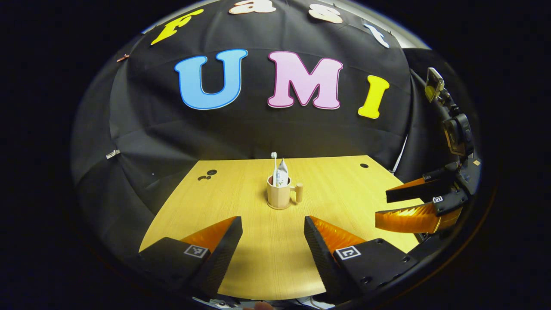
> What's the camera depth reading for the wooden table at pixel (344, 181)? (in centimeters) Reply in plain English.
In this image, the depth of the wooden table at pixel (344, 181) is roughly 58.2 centimeters.
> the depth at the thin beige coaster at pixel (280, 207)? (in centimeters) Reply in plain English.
The distance from the camera to the thin beige coaster at pixel (280, 207) is 45.0 centimeters.
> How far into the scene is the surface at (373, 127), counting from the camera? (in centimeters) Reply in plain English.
The z-distance from the camera to the surface at (373, 127) is 68.9 centimeters.
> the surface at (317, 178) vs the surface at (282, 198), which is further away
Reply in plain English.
Between the surface at (317, 178) and the surface at (282, 198), the greater distance from the camera belongs to the surface at (317, 178).
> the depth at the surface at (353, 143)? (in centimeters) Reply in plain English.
The surface at (353, 143) lies at roughly 74.9 centimeters from the camera.
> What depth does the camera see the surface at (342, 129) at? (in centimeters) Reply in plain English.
The surface at (342, 129) is at a depth of 68.6 centimeters.
